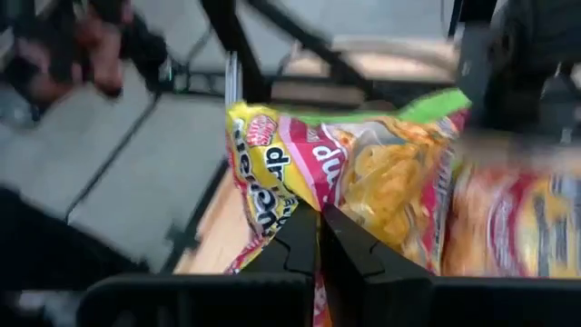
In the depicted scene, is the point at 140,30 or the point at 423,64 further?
the point at 140,30

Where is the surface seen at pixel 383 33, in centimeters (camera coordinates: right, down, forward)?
(52.5, -75.2, 167.2)

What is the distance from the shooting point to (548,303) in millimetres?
36

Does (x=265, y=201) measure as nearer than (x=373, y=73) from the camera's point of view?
Yes

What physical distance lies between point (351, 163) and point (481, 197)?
17.9cm

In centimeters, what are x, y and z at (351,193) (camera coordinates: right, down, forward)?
(2.3, 1.1, 11.1)

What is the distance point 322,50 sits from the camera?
0.375 m

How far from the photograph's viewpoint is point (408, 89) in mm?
423

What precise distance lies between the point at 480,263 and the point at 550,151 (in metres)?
0.227

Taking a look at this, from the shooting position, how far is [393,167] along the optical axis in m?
0.114

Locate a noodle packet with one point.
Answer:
[381, 182]

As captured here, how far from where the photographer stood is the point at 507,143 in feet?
1.195

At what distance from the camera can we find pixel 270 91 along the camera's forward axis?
1.654ft

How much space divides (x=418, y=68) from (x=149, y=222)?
4.436ft

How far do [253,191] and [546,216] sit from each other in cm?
21.9

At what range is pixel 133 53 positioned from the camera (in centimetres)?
53.1

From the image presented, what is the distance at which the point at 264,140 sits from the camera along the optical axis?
0.111 metres

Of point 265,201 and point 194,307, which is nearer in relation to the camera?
point 194,307
